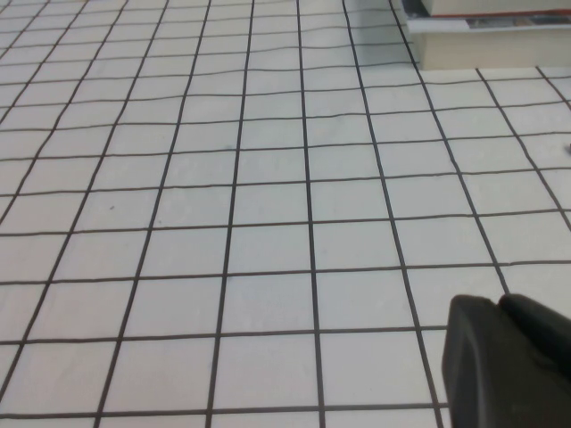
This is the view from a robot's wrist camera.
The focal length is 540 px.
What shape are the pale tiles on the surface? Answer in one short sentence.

The tiles are square or nearly square.

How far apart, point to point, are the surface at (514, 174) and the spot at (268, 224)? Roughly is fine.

17cm

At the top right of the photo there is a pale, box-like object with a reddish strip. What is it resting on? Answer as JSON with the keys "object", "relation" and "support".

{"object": "pale box-like object with a reddish strip", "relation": "on", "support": "white tiled surface"}

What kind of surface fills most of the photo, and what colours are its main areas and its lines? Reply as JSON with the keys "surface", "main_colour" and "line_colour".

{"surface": "tiled surface", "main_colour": "white", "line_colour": "black"}

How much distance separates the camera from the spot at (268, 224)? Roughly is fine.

35cm

